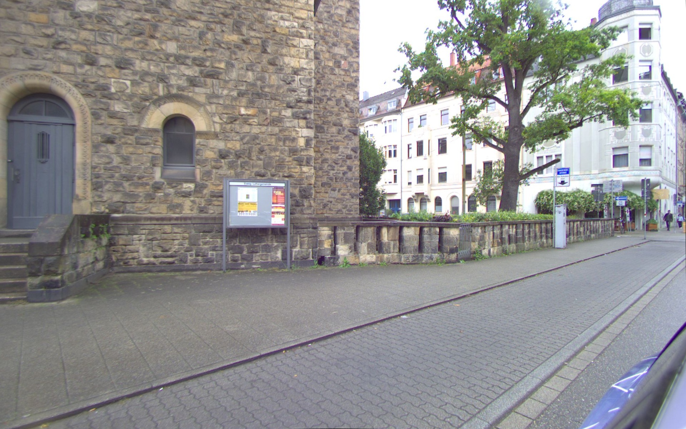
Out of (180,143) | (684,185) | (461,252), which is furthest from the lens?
(684,185)

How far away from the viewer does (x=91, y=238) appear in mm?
6329

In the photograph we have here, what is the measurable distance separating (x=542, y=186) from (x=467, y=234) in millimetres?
31357

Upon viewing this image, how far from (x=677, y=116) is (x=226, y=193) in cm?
5771

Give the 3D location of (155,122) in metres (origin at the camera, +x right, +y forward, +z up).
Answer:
(-3.97, 7.71, 1.84)

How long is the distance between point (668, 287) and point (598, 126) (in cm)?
3278

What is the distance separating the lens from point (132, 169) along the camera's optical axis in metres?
7.53

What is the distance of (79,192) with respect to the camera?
7.28 meters

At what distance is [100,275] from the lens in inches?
267

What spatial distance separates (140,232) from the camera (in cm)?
750

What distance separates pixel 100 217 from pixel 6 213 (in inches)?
82.6

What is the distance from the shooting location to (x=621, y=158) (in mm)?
31637

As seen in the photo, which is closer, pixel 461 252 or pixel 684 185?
pixel 461 252

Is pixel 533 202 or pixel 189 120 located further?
pixel 533 202

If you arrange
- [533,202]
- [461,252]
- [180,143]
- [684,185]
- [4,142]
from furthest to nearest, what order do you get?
[684,185] → [533,202] → [461,252] → [180,143] → [4,142]

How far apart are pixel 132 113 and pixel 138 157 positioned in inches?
36.3

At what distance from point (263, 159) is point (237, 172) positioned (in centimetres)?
68

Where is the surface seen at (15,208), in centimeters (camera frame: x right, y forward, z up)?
(-655, 720, 3)

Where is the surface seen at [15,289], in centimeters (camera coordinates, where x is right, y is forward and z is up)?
(-481, 528, -112)

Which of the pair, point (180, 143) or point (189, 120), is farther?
point (180, 143)

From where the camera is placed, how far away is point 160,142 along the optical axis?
7.74 meters

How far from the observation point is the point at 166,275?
7.24 metres

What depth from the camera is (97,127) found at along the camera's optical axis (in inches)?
289
